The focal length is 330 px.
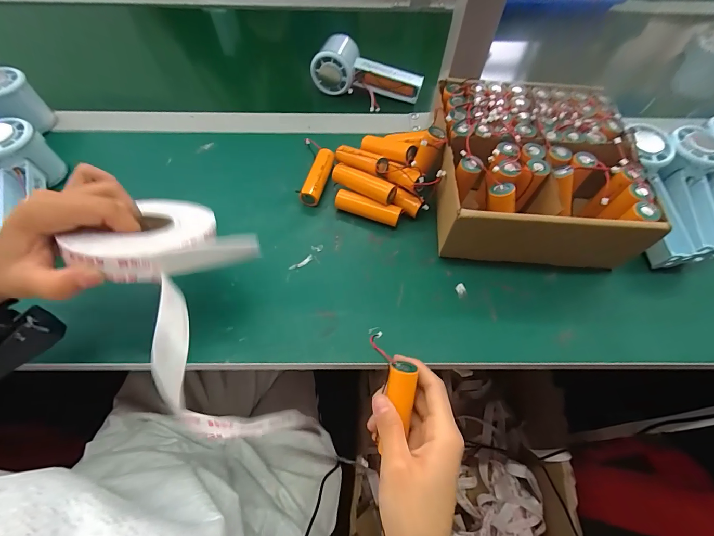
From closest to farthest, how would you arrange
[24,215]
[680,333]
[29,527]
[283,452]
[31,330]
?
[29,527], [24,215], [31,330], [680,333], [283,452]

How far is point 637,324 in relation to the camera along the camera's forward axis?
314 millimetres

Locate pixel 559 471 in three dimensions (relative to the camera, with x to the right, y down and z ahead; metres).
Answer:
(0.364, 0.366, 0.597)

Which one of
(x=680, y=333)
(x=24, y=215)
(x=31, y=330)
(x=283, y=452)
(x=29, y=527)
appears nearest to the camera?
(x=29, y=527)

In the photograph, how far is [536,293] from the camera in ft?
1.075

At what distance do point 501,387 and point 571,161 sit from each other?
1.845 ft

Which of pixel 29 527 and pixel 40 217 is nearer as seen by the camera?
pixel 29 527

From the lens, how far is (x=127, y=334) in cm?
31.1

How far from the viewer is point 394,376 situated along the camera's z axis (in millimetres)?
250

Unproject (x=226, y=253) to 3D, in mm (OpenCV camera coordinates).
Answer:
(-98, -11, 249)

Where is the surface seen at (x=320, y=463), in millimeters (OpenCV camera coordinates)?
(-49, 263, 445)

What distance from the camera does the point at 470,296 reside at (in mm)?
325

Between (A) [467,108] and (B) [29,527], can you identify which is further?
(A) [467,108]

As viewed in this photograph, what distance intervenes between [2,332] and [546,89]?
0.540 m

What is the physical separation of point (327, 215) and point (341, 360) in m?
0.162

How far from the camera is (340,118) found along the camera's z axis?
457mm

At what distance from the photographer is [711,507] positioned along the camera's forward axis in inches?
17.54

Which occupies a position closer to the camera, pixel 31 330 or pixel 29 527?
pixel 29 527

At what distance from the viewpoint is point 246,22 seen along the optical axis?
758 millimetres

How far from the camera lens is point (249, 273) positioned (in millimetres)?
334

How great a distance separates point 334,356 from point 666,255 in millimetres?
338

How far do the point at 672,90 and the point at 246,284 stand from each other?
2.200 ft

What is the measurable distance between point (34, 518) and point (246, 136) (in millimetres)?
402
